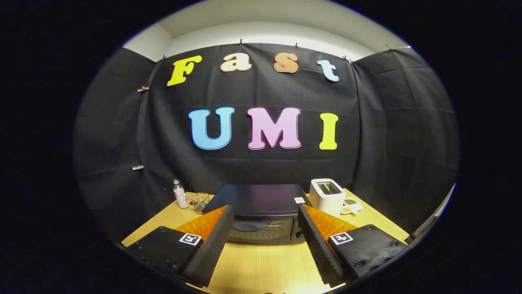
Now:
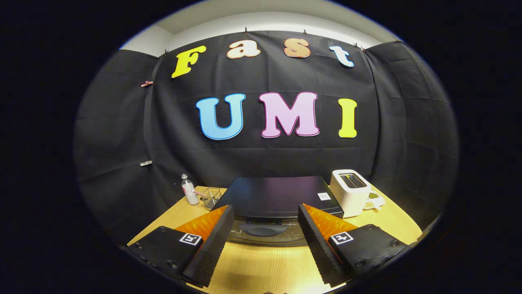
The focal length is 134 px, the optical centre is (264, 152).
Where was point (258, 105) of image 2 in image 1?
[246, 118]
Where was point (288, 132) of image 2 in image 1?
[272, 144]
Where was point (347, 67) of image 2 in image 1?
[332, 82]
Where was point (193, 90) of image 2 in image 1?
[187, 101]
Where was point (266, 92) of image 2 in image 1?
[253, 106]
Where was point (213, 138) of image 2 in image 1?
[202, 147]
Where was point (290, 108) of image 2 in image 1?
[275, 122]
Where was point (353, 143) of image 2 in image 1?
[333, 155]
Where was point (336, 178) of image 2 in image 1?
[314, 186]
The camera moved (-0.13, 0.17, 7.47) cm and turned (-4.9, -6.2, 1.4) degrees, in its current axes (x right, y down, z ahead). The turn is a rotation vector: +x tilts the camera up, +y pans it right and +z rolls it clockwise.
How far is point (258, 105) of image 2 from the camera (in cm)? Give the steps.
Same point in image 1: (246, 118)
Lens distortion: too large to triangulate
Depth by eye ≈ 78.6 cm
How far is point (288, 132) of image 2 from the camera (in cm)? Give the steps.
Same point in image 1: (272, 144)
Lens distortion: small
With the camera's turn undone = (272, 144) rotated by (4.9, 6.2, -1.4) degrees = (287, 132)
Disparity in x = 287 - 288 = -1 px, too small to triangulate
Depth by eye ≈ 81.4 cm
